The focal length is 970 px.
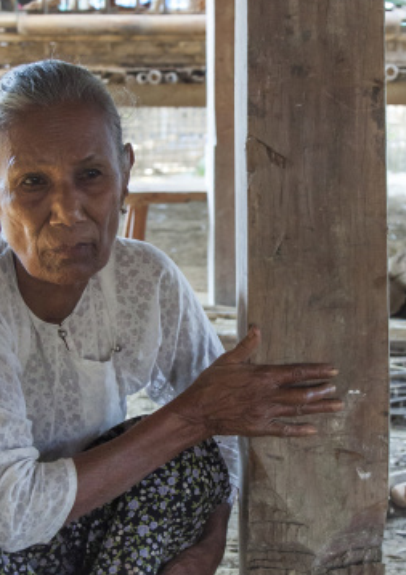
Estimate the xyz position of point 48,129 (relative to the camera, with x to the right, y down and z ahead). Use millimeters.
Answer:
(-263, -268, 1669)

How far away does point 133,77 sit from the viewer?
6.79m

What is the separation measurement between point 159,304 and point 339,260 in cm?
48

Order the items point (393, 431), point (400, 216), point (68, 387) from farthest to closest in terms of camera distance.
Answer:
point (400, 216) > point (393, 431) > point (68, 387)

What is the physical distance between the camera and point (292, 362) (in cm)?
157

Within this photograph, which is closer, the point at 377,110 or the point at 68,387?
the point at 377,110

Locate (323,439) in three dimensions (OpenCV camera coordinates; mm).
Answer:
(197, 248, 1589)

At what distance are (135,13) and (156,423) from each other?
531cm

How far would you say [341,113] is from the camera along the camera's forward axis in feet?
4.98

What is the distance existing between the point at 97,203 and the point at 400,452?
2415 millimetres

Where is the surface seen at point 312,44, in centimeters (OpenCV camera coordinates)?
(16, -36, 151)

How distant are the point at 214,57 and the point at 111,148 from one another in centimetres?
366

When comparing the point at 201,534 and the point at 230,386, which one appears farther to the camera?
the point at 201,534

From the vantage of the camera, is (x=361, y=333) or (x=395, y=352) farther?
(x=395, y=352)

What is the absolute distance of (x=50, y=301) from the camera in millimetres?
1814

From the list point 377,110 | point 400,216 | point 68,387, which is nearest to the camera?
point 377,110

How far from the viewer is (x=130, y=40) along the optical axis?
21.8 ft

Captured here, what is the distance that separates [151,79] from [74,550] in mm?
5349

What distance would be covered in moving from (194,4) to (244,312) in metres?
5.41

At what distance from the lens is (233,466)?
6.35ft

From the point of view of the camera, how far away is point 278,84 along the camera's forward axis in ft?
4.97

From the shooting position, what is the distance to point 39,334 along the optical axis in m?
1.80

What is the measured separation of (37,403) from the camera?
1.81 m
